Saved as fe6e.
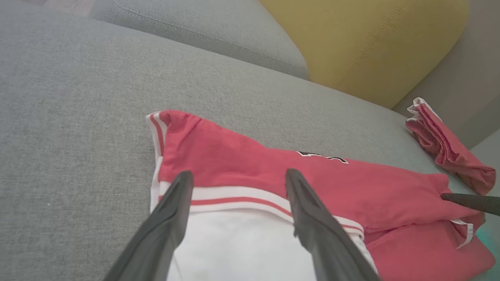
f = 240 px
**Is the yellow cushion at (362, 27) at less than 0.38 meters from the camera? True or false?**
False

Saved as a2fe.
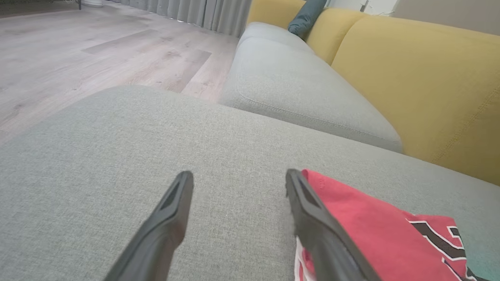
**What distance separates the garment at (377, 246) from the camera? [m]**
0.197

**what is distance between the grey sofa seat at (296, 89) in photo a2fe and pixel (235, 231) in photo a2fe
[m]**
0.580

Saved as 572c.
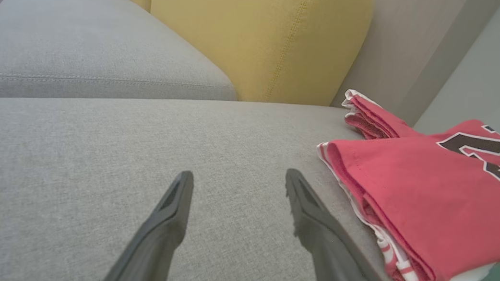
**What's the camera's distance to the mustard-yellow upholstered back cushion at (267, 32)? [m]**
0.600

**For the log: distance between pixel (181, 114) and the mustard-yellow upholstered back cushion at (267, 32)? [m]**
0.400

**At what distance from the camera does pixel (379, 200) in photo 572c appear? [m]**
0.209

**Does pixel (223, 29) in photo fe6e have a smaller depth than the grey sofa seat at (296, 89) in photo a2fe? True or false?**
True

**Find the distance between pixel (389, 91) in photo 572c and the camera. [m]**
0.674

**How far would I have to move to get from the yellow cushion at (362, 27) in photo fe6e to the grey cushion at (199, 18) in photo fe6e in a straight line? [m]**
0.418

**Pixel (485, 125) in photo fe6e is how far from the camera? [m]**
0.706

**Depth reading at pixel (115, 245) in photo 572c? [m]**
0.131

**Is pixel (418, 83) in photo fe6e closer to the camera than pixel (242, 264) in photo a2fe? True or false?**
False

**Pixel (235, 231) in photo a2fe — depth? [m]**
0.216

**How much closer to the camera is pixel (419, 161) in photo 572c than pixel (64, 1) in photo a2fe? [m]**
2.401

